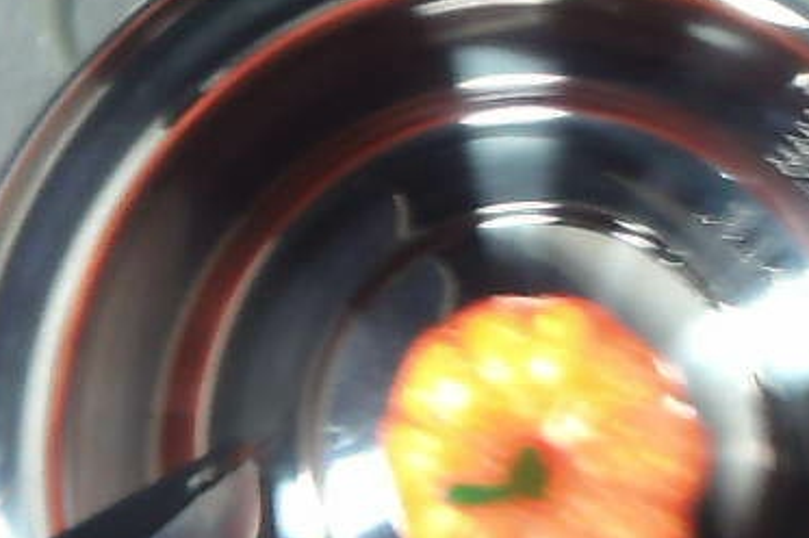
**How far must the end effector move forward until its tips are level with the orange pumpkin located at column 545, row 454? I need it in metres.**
0.069 m.

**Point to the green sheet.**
I don't see the green sheet anywhere in the frame.

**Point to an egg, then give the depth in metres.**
No egg in view, so I can't say.

